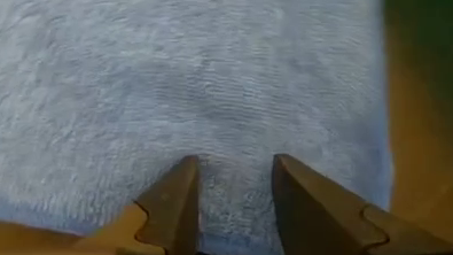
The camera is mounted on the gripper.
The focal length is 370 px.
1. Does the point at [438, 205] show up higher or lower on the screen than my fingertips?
lower
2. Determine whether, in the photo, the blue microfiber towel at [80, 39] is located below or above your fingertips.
above
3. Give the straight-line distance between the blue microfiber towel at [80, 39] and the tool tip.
6.7cm
